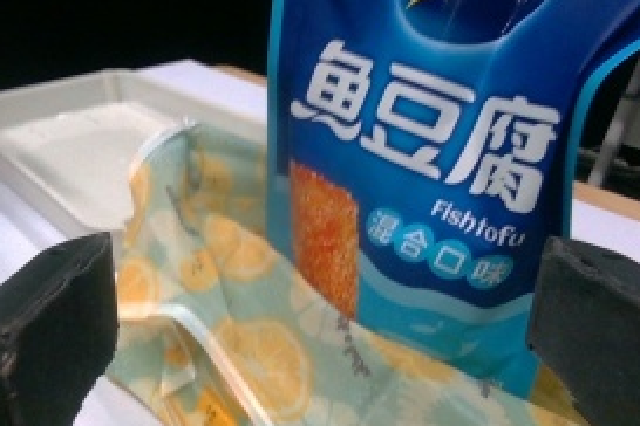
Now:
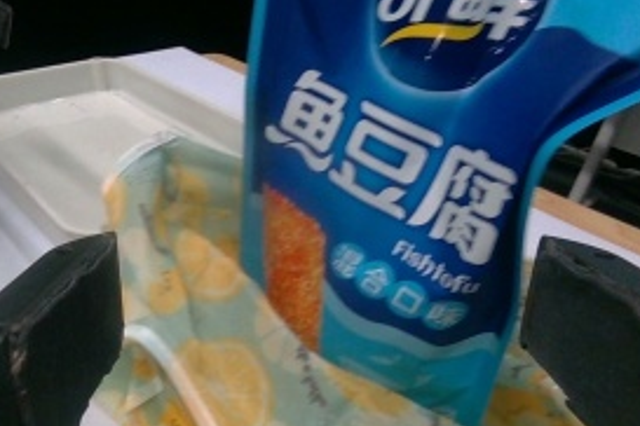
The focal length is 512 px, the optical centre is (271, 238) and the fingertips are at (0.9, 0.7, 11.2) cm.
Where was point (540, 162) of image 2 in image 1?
[587, 96]
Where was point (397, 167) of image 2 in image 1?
[431, 125]
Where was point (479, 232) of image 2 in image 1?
[523, 179]
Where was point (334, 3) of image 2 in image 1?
out of view
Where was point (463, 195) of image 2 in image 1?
[502, 145]
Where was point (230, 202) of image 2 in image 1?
[255, 186]
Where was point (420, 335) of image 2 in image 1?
[465, 298]
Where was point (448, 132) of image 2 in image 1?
[482, 85]
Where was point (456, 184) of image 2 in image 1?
[494, 135]
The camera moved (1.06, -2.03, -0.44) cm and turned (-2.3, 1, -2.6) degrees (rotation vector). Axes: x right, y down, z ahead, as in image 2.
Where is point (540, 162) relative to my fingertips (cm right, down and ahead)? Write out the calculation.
Match in image 1: (587, 96)
Lens distortion: small
Corrected for the turn = (587, 96) rotated by (2.3, -1, 2.6) degrees = (585, 90)
Parallax in y = 90 - 162 = -72 px
Pixels from centre = 90 - 238 = -148 px
Depth = (focal length * move down - pixels from centre * move ahead) / parallax = (512 * (-2.03) - (-148) * (-0.44)) / (-72) = (-1039.36 - 65.12) / (-72) = -1104.48 / (-72) = 15.3 cm
Right of the camera = (x - centre x) * depth / focal length = (540 - 271) * 15.3 / 512 = 8.0 cm
Down from the camera = (y - centre y) * depth / focal length = (162 - 238) * 15.3 / 512 = -2.3 cm
From the fingertips = (right, down, depth) - fingertips = (8.0, -2.3, 15.3) - (0.9, 0.7, 11.2) = (7.1, -3.0, 4.1) cm
Between the fingers? no
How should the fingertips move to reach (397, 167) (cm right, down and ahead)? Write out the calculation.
Match in image 1: (431, 125)
Lens distortion: small
Corrected for the turn = (431, 125) rotated by (2.3, -1, 2.6) degrees = (428, 111)
Parallax in y = 111 - 167 = -56 px
Pixels from centre = 111 - 238 = -127 px
Depth = (focal length * move down - pixels from centre * move ahead) / parallax = (512 * (-2.03) - (-127) * (-0.44)) / (-56) = (-1039.36 - 55.88) / (-56) = -1095.24 / (-56) = 19.6 cm
Right of the camera = (x - centre x) * depth / focal length = (397 - 271) * 19.6 / 512 = 4.8 cm
Down from the camera = (y - centre y) * depth / focal length = (167 - 238) * 19.6 / 512 = -2.7 cm
From the fingertips = (right, down, depth) - fingertips = (4.8, -2.7, 19.6) - (0.9, 0.7, 11.2) = (3.9, -3.4, 8.4) cm
Between the fingers? no
